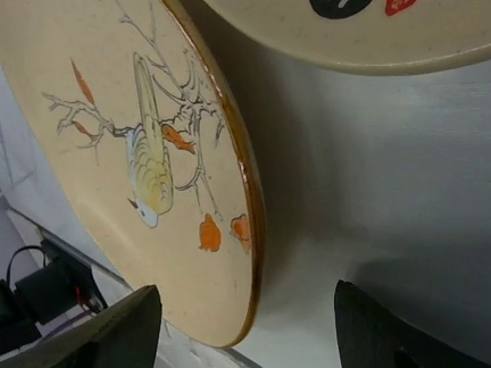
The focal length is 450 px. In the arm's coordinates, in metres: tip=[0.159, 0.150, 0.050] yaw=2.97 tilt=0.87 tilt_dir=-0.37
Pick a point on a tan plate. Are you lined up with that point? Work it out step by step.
Tan plate: pixel (354, 14)
Going straight down, the gripper lands at: (308, 251)
Error right in the image ≈ 0.020 m
Error up in the image ≈ 0.088 m
Image right, in the arm's axes = (cos(yaw), sin(yaw)) = (cos(2.97), sin(2.97)) = (-0.985, 0.171)
Image up, in the arm's axes = (-sin(yaw), cos(yaw)) = (-0.171, -0.985)
Move = error right × image right + error up × image up = 0.020 × (-0.985, 0.171) + 0.088 × (-0.171, -0.985) = (-0.035, -0.083) m
New position = tip + move = (0.159, 0.150) + (-0.035, -0.083) = (0.124, 0.067) m
Distance to move = √((-0.035)² + (-0.083)²) = 0.090 m
Lined up (within 0.02 m)? 0.090 ≥ 0.02, so no
